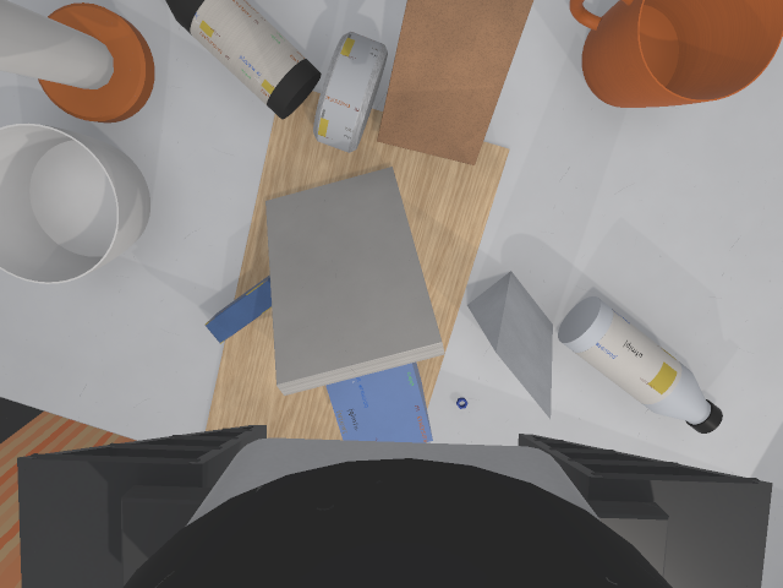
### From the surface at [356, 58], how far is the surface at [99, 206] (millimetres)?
267

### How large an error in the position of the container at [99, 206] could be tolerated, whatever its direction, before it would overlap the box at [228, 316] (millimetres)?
90

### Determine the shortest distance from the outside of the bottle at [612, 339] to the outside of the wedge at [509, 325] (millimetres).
5

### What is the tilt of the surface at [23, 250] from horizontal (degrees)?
84

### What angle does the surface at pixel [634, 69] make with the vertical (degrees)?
1

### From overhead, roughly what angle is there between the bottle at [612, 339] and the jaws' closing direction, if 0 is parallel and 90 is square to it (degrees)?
35

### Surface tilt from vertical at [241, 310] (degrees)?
89

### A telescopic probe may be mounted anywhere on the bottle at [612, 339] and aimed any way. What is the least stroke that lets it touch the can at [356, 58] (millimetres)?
248

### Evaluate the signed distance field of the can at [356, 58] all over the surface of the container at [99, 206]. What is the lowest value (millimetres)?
153

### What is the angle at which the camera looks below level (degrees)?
76

